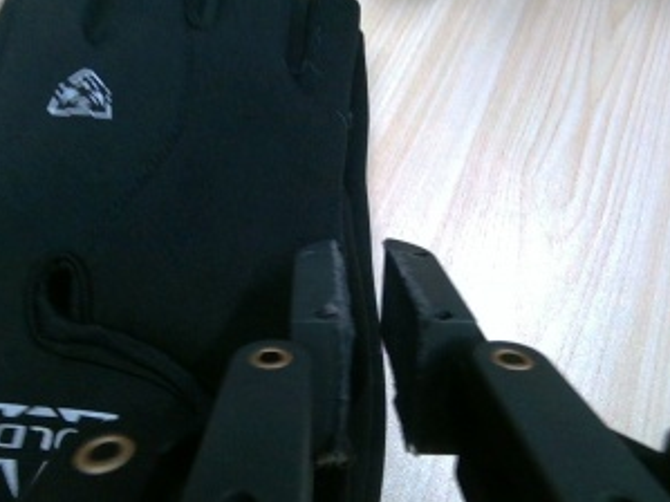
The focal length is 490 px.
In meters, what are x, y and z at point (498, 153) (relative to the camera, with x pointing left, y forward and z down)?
(-0.058, 0.174, -0.035)

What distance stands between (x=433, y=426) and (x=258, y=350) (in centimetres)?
3.3

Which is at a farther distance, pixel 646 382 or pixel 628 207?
pixel 628 207

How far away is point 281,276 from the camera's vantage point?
11.4 cm

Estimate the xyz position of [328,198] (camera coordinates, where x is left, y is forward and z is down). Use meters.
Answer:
(0.002, 0.129, -0.014)

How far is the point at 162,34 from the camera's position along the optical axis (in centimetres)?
14.7

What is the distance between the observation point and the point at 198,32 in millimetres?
151

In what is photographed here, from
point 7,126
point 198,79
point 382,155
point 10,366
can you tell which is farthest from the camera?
point 382,155

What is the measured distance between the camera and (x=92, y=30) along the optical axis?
142 millimetres

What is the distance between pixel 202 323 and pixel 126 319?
0.62 inches

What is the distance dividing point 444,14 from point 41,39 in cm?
14.7

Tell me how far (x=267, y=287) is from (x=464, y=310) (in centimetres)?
4.9

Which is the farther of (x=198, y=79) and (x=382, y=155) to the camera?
(x=382, y=155)

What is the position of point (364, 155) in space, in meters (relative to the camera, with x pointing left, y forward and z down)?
(-0.009, 0.155, -0.030)

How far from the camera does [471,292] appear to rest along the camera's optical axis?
150 mm

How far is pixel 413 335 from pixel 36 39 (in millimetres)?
135

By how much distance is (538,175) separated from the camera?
0.571 feet

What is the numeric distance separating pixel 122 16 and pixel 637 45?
20.9 centimetres

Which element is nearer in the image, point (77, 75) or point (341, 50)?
point (77, 75)

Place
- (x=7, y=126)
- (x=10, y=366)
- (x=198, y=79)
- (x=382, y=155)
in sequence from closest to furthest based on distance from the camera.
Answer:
(x=10, y=366) → (x=7, y=126) → (x=198, y=79) → (x=382, y=155)

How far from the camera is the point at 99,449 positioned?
2.19 inches

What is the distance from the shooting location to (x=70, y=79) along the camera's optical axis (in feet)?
0.425

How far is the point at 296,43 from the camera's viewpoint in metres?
0.160
